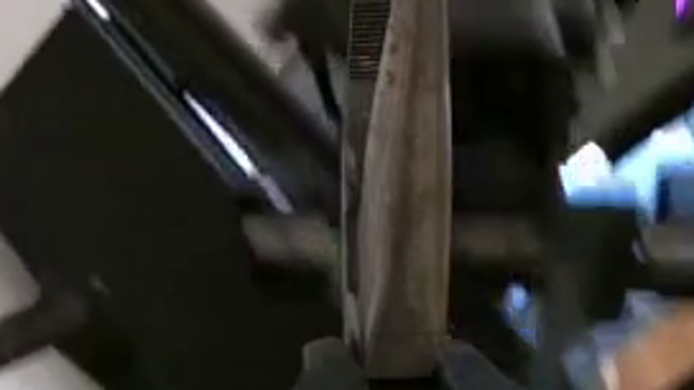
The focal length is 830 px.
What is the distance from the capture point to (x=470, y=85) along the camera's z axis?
0.284 meters

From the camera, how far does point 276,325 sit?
255.9 cm

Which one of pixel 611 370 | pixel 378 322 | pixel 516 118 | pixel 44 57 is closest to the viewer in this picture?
pixel 378 322

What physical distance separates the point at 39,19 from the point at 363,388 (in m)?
3.014

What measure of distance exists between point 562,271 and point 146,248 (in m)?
2.399

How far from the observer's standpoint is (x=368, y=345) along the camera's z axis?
0.320 feet

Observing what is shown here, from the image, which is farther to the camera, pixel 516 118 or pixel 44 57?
pixel 44 57

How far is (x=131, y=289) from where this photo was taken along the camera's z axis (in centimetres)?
260.9

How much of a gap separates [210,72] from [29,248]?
2.371 metres

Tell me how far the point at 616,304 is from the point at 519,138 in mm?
69

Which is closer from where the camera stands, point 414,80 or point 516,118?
point 414,80

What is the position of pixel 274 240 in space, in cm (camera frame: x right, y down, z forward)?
(-2.8, 1.8, 31.3)

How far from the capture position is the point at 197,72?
1.662 ft

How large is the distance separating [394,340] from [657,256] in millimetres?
225

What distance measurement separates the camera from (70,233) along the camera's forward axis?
2608 millimetres

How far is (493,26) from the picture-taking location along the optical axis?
0.876 ft

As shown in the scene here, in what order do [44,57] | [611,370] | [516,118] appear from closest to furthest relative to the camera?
[516,118] < [611,370] < [44,57]

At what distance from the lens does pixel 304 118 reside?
512mm

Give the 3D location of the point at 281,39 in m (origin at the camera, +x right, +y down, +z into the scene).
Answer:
(-0.028, -0.065, 0.350)

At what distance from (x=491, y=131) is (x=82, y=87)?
2.388m

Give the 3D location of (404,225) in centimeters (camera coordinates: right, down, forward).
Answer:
(0.7, 0.4, 9.7)

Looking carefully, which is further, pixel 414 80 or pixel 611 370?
pixel 611 370

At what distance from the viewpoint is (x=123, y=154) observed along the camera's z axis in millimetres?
2518
